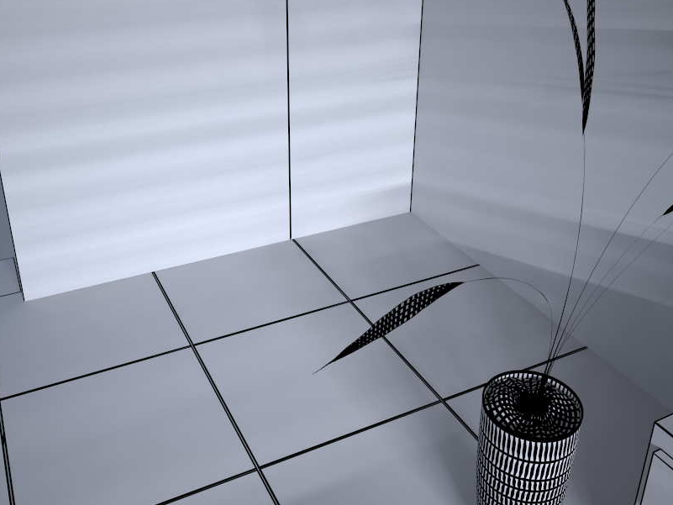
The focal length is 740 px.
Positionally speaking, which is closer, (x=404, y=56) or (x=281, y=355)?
(x=281, y=355)

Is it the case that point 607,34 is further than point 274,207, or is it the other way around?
point 274,207

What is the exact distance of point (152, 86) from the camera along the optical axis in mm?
2604

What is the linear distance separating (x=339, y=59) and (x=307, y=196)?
0.60 m

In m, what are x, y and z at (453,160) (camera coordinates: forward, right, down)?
(3.02, 0.48, -0.38)

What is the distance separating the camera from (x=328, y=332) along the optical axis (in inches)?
103

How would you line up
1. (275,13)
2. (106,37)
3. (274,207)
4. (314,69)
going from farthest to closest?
(274,207)
(314,69)
(275,13)
(106,37)

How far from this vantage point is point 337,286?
9.44 feet

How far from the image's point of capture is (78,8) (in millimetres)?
2371

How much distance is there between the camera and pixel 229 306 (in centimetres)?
275

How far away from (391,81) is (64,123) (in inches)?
51.7

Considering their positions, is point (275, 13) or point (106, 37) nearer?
point (106, 37)

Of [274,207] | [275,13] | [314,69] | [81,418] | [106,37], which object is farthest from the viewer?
[274,207]

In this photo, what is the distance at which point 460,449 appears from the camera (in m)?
2.16

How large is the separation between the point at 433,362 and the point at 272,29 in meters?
1.34

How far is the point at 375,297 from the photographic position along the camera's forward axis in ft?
9.24

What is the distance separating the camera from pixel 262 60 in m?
2.75

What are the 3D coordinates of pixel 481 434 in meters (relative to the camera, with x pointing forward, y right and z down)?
(1.69, 0.32, 0.40)

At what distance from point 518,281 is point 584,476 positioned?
0.89 m

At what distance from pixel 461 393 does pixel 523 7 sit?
4.23 ft

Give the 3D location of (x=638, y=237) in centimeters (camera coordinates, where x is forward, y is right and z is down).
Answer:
(224, 91, -5)

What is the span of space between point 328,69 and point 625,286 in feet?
4.51

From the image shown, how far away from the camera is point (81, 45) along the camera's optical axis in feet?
7.97
